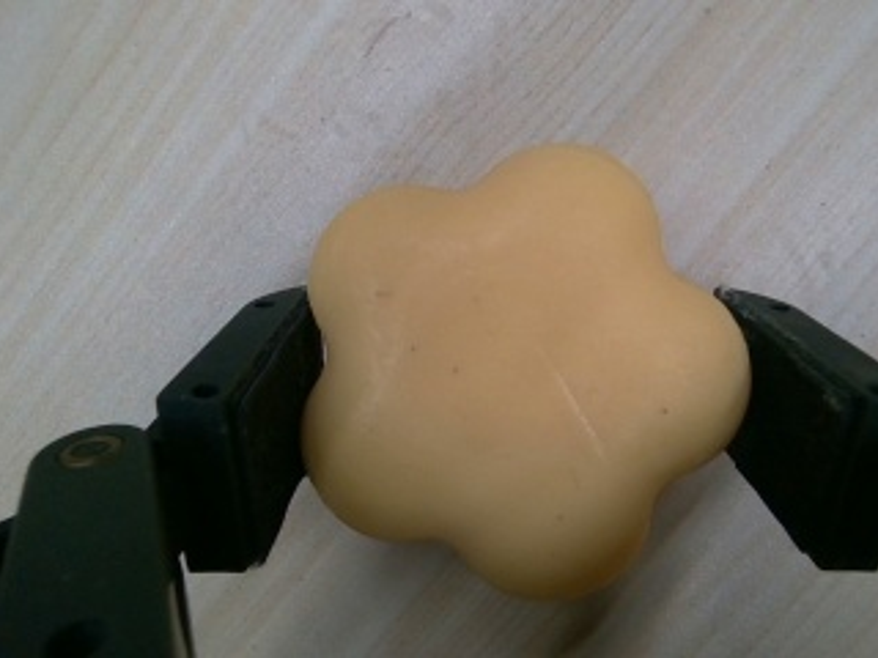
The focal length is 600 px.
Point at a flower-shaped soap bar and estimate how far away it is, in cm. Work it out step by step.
Location: (530, 390)
Edge pixels: (516, 592), (538, 149)
Size in the image = √((538 - 516)² + (592 - 149)²) = 444 px
Real size ≈ 5.9 cm
Depth = focal length · real size / size in the image = 600 · 5.9 / 444 = 8.0 cm
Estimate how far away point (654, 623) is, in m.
0.108
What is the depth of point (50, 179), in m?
0.115
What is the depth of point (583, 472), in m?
0.072
